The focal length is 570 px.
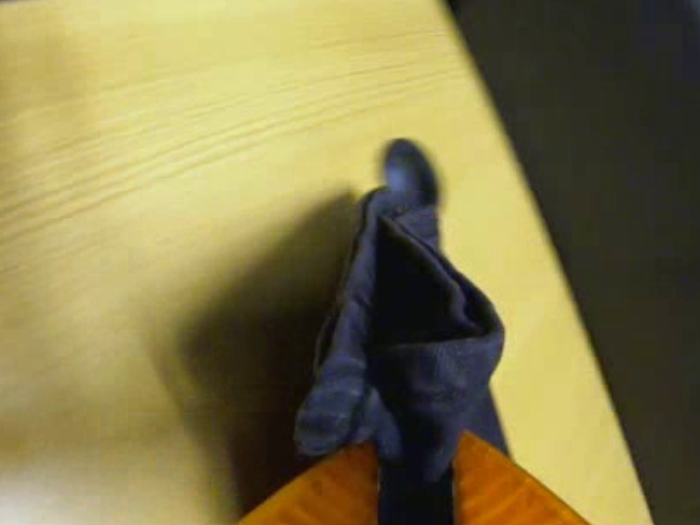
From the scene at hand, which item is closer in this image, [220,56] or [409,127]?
[220,56]

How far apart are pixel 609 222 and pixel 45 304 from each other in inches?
14.92

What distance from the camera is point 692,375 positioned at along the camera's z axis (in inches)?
15.46

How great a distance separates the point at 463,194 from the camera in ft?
1.214

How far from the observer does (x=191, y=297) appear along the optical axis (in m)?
0.213

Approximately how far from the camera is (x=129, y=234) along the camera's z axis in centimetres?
20.2

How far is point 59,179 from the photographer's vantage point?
0.186 metres

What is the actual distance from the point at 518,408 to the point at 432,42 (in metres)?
0.313

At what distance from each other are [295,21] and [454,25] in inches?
7.41

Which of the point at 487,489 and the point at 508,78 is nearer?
the point at 487,489

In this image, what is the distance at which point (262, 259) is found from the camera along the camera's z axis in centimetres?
24.2

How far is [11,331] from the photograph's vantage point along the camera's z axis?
0.533 feet

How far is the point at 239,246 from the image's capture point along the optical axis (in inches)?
9.24

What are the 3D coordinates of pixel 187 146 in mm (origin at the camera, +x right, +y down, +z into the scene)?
(-71, -55, 229)

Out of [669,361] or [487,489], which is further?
[669,361]

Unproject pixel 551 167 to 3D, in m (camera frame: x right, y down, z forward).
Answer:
(0.159, -0.085, 0.410)

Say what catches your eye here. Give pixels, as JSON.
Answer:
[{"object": "jeans", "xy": [402, 335]}]

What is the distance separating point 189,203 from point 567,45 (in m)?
0.291
